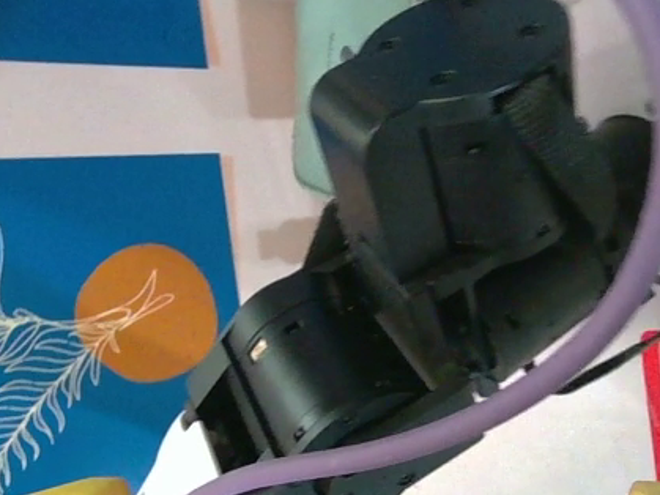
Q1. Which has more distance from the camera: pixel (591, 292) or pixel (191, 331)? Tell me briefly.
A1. Pixel (191, 331), by depth.

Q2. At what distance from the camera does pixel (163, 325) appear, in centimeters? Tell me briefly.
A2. Around 73.9 cm.

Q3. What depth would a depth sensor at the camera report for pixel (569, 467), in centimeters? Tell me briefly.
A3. Around 46.6 cm.

